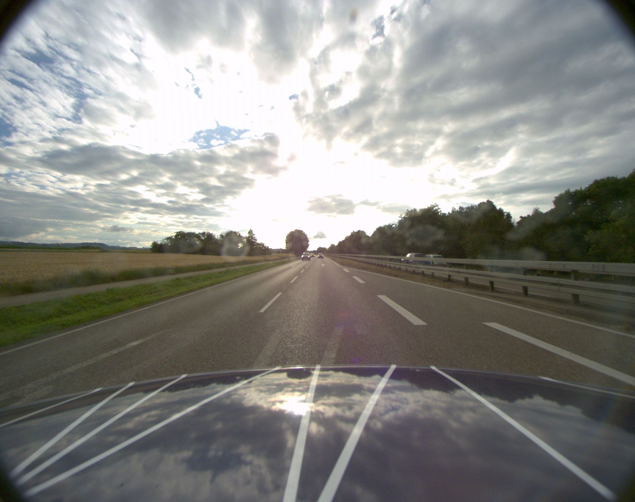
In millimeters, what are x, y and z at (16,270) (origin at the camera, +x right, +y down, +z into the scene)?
(-19983, 1106, 14760)

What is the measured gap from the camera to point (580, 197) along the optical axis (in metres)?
28.9

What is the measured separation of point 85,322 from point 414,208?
44.1 m

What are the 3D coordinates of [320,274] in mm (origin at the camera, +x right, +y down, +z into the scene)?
(97, 1563, 16584)

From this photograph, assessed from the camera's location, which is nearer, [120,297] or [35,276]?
[120,297]

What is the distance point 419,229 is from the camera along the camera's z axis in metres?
38.3

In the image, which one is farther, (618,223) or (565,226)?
(565,226)

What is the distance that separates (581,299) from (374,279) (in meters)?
8.65

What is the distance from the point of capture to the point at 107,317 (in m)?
6.29

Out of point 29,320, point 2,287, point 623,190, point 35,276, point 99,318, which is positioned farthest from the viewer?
point 623,190

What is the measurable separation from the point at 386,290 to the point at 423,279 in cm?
361

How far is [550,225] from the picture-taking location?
31.9m

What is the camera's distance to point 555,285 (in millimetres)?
5586

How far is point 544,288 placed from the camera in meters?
5.97

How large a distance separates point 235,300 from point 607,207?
4263cm

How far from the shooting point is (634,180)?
26.1 m

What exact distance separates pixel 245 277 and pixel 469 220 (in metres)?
55.8

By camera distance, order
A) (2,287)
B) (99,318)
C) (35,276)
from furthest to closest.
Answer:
(35,276) → (2,287) → (99,318)

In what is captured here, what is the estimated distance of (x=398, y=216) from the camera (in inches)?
1677

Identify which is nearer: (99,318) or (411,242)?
(99,318)

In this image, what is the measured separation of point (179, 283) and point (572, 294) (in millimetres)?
19652

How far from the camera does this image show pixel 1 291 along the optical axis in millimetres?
10287

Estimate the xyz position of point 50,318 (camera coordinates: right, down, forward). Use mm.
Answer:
(-9683, 2338, 8049)
